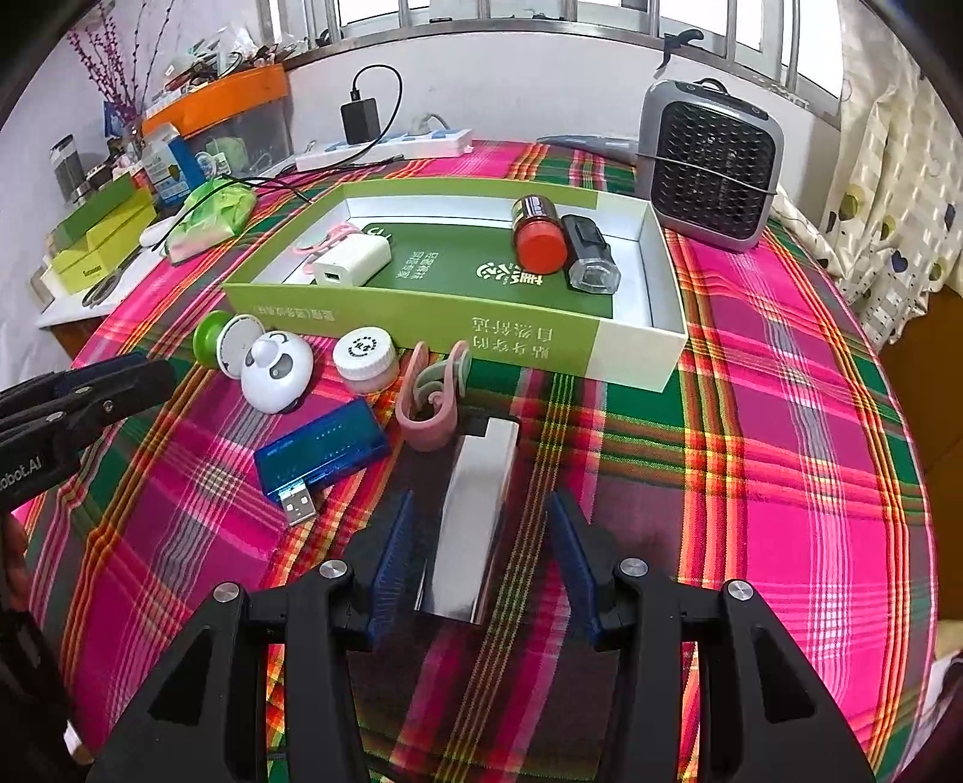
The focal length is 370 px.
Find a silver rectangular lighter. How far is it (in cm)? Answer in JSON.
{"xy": [456, 580], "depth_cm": 10.4}
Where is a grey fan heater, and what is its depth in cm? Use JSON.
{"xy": [710, 150], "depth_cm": 18.1}
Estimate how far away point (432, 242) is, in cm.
23.4
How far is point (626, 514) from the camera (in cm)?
12.1
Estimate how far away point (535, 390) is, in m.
0.156
